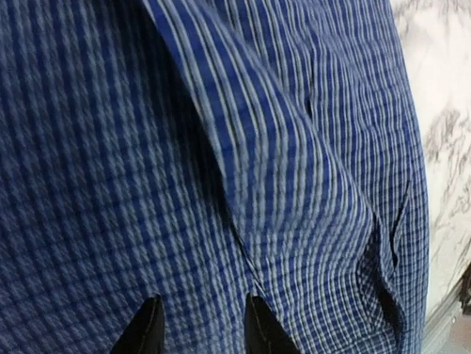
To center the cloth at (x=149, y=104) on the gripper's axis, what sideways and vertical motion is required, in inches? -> left by 0.8 in, up by 2.2 in
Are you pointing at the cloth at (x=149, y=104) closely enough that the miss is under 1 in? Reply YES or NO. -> NO
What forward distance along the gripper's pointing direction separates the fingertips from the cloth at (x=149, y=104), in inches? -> approx. 1.7 in
